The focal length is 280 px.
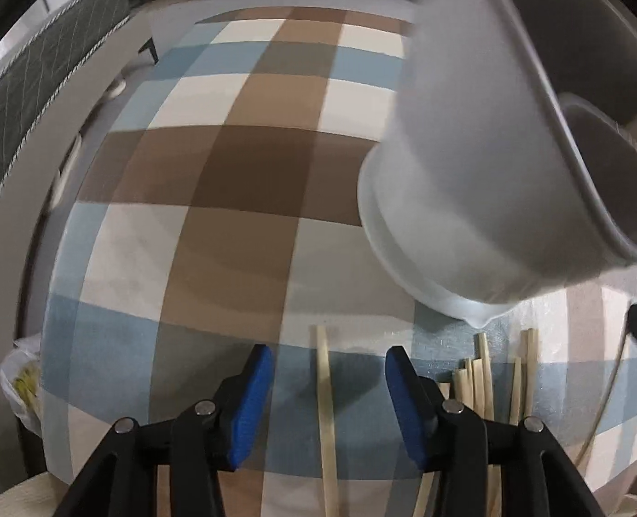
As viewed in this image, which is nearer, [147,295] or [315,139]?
[147,295]

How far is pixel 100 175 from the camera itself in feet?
0.53

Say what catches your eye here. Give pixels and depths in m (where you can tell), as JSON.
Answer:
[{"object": "lone chopstick", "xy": [328, 412], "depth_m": 0.123}, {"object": "white utensil holder", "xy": [503, 168]}, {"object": "checkered tablecloth", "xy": [218, 228], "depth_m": 0.152}]

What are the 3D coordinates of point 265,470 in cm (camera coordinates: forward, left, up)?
(11.2, 2.8, -10.6)

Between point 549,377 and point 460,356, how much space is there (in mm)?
84

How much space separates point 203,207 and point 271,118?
3.19 inches

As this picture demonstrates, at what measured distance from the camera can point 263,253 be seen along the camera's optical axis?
149 mm

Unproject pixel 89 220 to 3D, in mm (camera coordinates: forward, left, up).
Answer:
(150, 160, 31)

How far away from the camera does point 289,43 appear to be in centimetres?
22.1

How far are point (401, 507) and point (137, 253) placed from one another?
0.697ft

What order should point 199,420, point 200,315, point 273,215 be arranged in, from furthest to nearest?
point 273,215 > point 200,315 > point 199,420

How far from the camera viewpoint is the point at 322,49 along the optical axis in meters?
0.22

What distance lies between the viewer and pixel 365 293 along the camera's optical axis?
0.14 metres

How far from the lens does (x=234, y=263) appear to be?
14.6 centimetres

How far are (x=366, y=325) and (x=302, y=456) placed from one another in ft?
0.25

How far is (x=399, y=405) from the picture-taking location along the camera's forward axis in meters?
0.09

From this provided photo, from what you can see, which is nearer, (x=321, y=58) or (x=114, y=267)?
(x=114, y=267)

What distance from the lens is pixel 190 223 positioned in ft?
0.50
